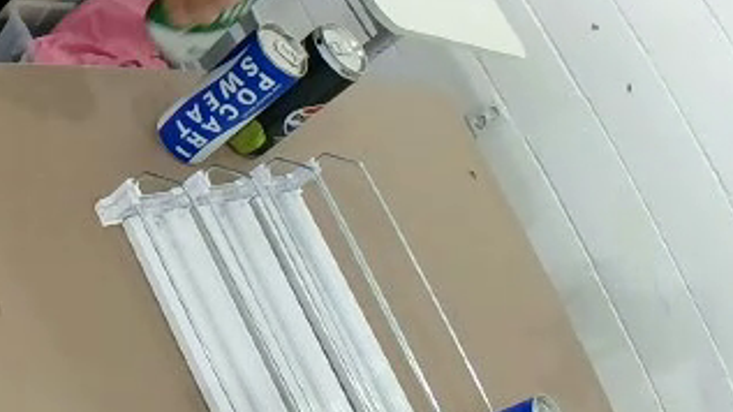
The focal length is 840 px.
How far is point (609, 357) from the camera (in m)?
1.956
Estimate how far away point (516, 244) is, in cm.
108.0
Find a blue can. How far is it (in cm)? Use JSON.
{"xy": [255, 75], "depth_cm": 61.2}
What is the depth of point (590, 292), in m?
1.967
